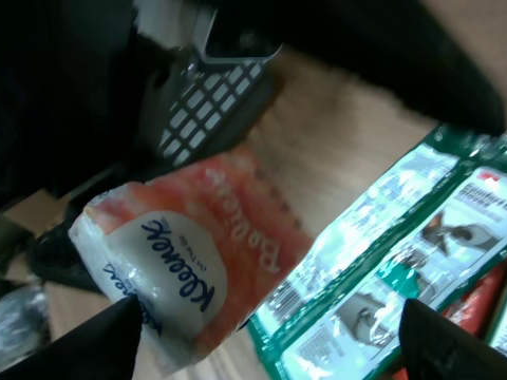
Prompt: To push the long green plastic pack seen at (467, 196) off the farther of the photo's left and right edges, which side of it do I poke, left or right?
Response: right

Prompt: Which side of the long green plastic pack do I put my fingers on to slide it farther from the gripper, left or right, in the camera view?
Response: left

